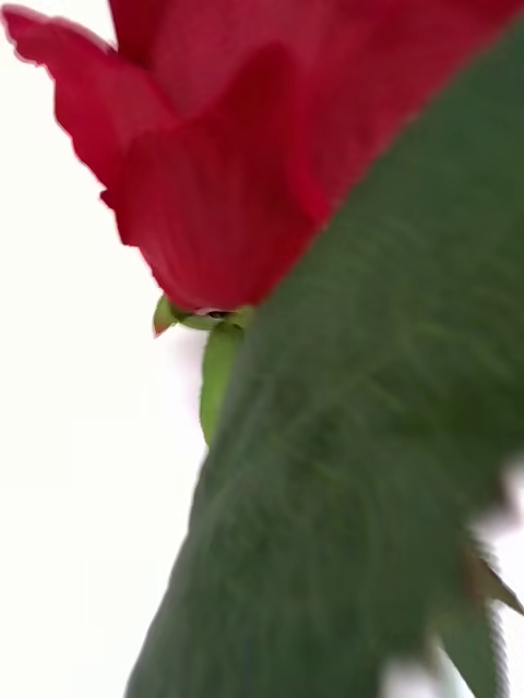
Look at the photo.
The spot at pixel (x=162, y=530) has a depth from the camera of 16.3 centimetres.
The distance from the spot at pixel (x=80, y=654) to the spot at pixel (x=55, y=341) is 11.5 centimetres.
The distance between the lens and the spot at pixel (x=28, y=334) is 15.7 centimetres.
